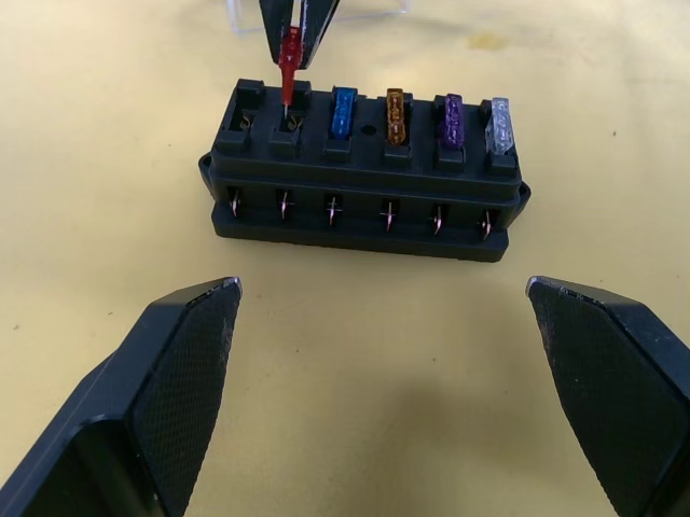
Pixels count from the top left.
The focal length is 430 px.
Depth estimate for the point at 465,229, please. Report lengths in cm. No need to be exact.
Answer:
13
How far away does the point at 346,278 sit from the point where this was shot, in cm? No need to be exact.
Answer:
13
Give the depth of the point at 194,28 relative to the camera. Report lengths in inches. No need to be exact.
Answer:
8
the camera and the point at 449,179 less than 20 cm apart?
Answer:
Yes
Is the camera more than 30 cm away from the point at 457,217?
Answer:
No
